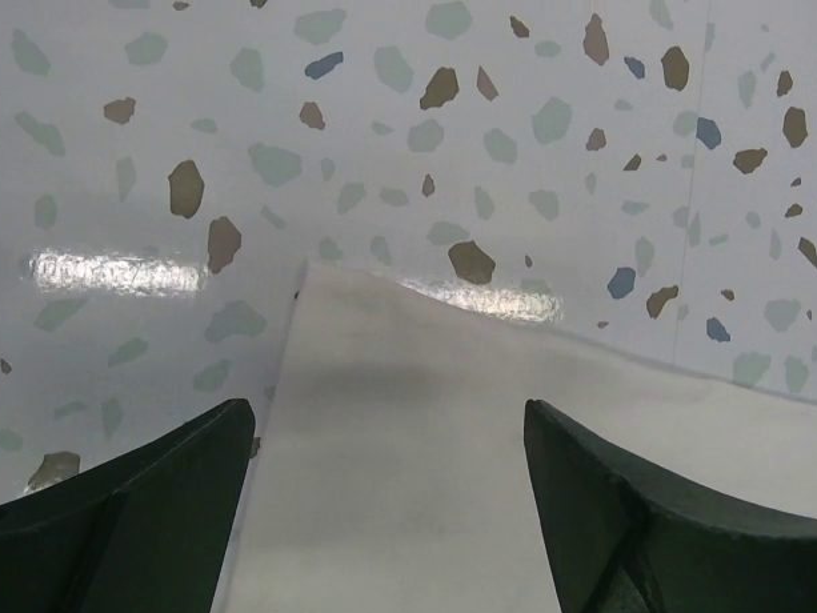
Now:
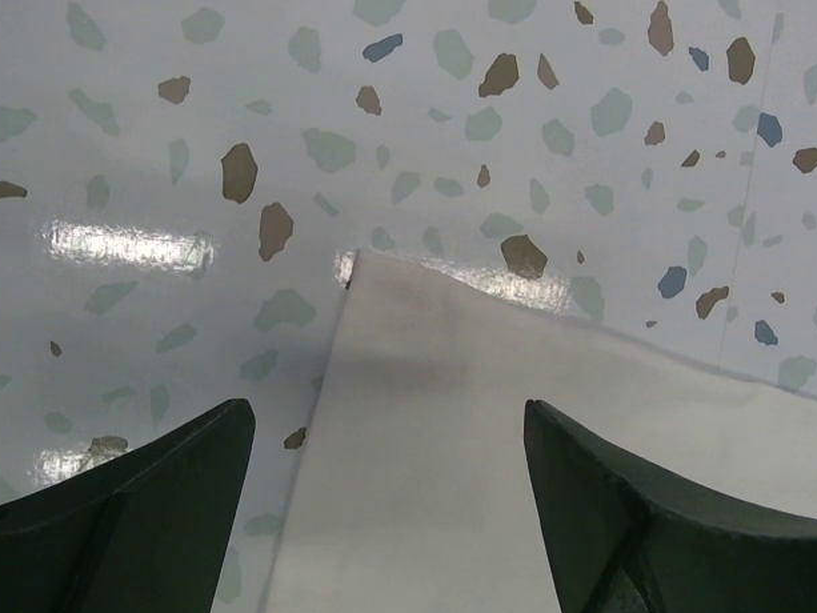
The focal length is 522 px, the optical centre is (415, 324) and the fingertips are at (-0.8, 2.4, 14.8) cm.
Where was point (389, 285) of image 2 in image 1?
[338, 293]
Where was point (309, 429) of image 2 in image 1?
[264, 439]
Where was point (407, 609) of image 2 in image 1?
out of view
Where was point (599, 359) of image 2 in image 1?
[552, 360]
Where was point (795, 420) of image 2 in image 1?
[752, 415]
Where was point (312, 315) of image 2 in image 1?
[263, 325]
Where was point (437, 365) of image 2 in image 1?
[391, 371]
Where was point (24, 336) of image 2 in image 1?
out of view
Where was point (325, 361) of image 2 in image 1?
[277, 370]
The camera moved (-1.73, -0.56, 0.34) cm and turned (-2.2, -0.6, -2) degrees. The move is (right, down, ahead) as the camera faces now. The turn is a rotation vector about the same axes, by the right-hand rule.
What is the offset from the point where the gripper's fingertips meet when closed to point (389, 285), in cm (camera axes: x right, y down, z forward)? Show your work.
Same point in image 1: (338, 293)
Lens distortion: small
With the camera's turn undone = (338, 293) rotated by (2.2, 0.6, 2) degrees = (345, 270)
Shift in x = 345 - 389 = -44 px
Pixels from centre = 345 - 415 = -70 px
Depth = (focal length * move right - pixels from centre * move ahead) / shift = (522 * (-1.73) - (-70) * 0.34) / (-44) = (-903.06 - (-23.8)) / (-44) = -879.26 / (-44) = 20.0 cm
Right of the camera = (x - centre x) * depth / focal length = (389 - 415) * 20.0 / 522 = -1.0 cm
Down from the camera = (y - centre y) * depth / focal length = (285 - 324) * 20.0 / 522 = -1.5 cm
Offset = (right, down, depth) - fingertips = (-1.0, -1.5, 20.0) - (-0.8, 2.4, 14.8) = (-0.2, -3.9, 5.2) cm
Between the fingers? no
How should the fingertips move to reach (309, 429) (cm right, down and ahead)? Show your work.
Same point in image 1: (264, 439)
Lens distortion: small
With the camera's turn undone = (264, 439) rotated by (2.2, 0.6, 2) degrees = (267, 413)
Shift in x = 267 - 309 = -42 px
Pixels from centre = 267 - 415 = -148 px
Depth = (focal length * move right - pixels from centre * move ahead) / shift = (522 * (-1.73) - (-148) * 0.34) / (-42) = (-903.06 - (-50.32)) / (-42) = -852.74 / (-42) = 20.3 cm
Right of the camera = (x - centre x) * depth / focal length = (309 - 415) * 20.3 / 522 = -4.1 cm
Down from the camera = (y - centre y) * depth / focal length = (429 - 324) * 20.3 / 522 = 4.1 cm
Offset = (right, down, depth) - fingertips = (-4.1, 4.1, 20.3) - (-0.8, 2.4, 14.8) = (-3.3, 1.7, 5.5) cm
Between the fingers? no
